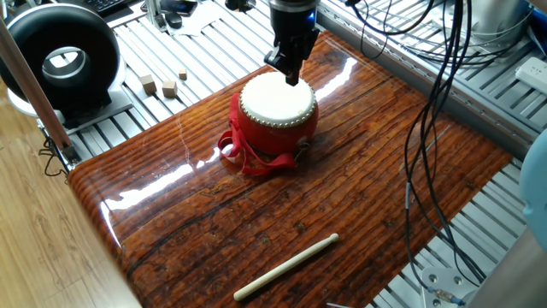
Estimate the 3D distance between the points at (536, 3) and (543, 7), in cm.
0.8
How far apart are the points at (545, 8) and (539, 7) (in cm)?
0.9
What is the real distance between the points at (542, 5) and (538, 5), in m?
0.006
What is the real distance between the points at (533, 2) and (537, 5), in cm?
0.4
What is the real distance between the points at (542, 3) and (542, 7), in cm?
0.6
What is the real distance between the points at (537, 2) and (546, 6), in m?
0.011
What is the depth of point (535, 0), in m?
0.358
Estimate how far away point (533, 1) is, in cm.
36.2
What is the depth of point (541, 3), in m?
0.354
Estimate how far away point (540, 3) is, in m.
0.356
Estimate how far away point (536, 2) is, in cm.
36.1
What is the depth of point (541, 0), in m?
0.350
